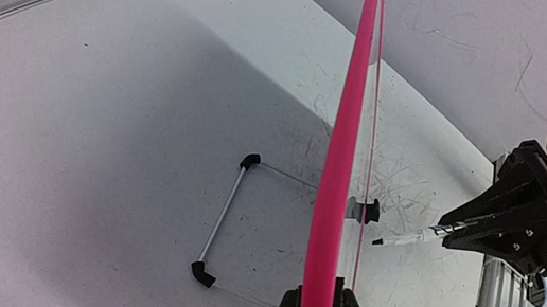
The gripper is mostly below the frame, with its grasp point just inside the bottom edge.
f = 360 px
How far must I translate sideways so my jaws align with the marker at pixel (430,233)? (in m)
right by 0.073 m

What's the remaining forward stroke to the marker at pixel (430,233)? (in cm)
11.2 cm

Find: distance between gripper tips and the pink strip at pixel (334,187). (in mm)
43 mm

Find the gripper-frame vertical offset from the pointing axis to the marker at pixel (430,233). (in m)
down by 0.082 m

